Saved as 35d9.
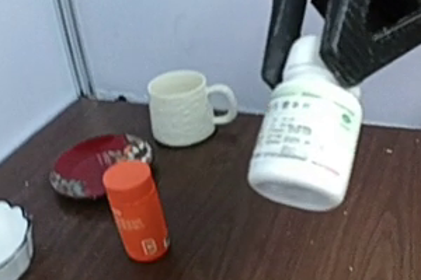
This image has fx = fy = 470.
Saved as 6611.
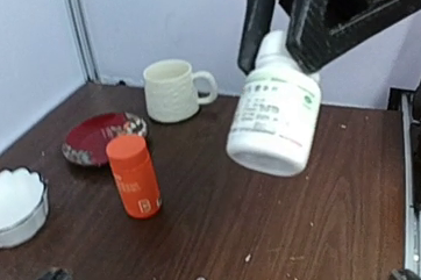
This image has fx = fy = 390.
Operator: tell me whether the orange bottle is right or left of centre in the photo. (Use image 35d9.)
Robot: left
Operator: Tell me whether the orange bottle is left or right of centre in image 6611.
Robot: left
